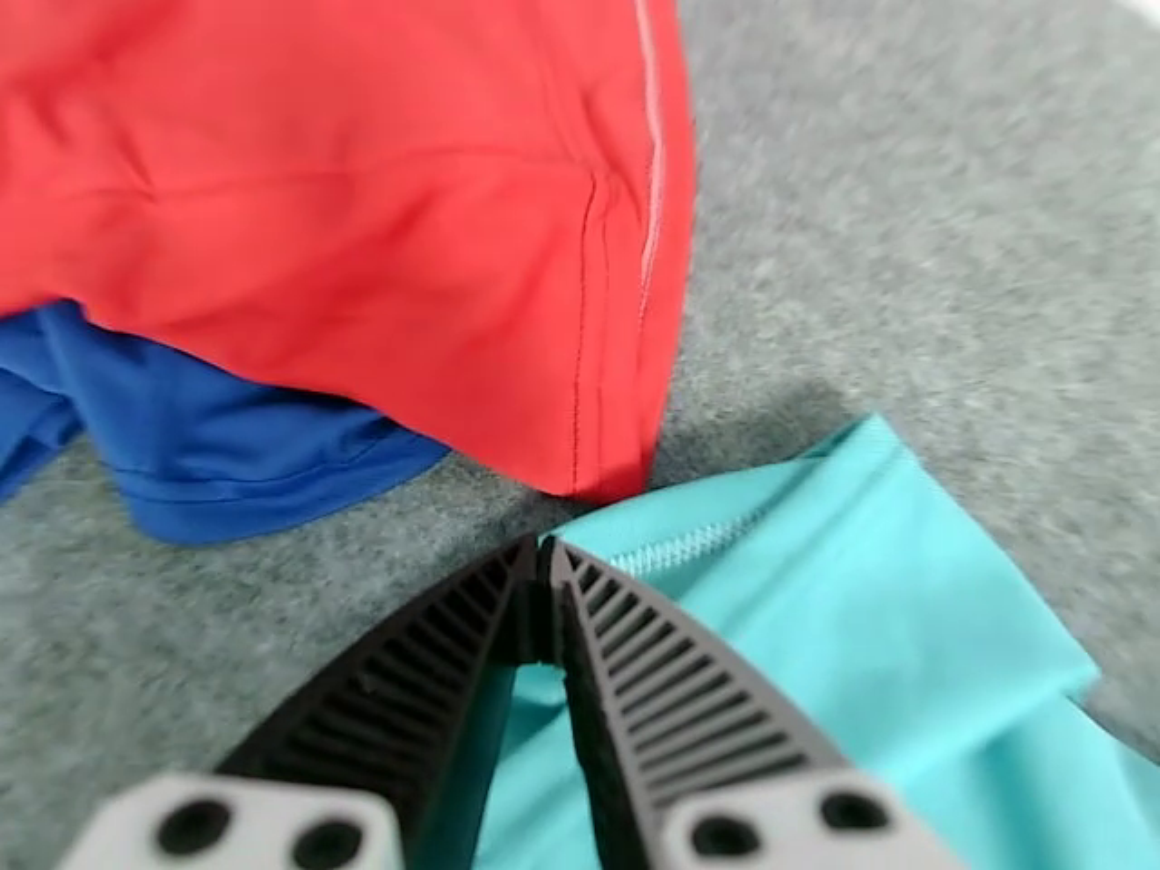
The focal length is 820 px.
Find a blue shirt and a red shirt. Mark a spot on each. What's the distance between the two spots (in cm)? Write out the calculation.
Blue shirt: at (220, 463), depth ≈ 19.1 cm
Red shirt: at (361, 200), depth ≈ 19.9 cm
Offset across the image ≈ 7.0 cm
Depth offset = 19.9 - 19.1 = 0.8 cm
Distance = √(offset across the image² + depth offset²) = √(7.0² + 0.8²) = 7.0 cm
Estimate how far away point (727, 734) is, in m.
0.087
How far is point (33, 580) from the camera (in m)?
0.191
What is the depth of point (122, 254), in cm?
18.6
